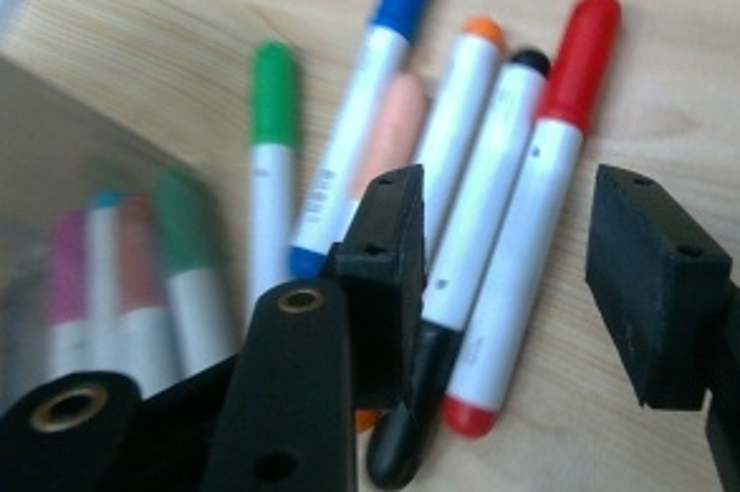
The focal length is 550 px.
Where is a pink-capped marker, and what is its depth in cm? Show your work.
Position in the image: (483, 374)
Edge pixels: (512, 206), (557, 220)
Size in the image = sqrt((557 - 512)**2 + (220 - 206)**2) = 47 px
Actual size ~ 1.3 cm
Depth = focal length * actual size / size in the image = 550 * 1.3 / 47 = 15.2 cm
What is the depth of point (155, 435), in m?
0.061
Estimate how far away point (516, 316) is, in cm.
15.1
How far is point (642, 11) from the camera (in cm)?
17.6
